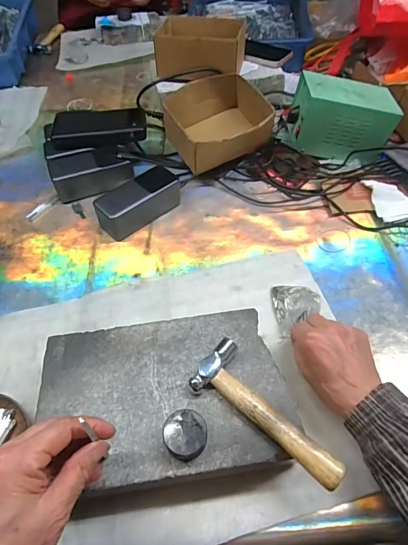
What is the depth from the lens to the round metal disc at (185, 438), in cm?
31.9
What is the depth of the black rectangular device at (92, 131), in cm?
62.1
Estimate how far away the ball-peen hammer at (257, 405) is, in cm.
33.3
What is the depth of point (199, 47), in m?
0.615
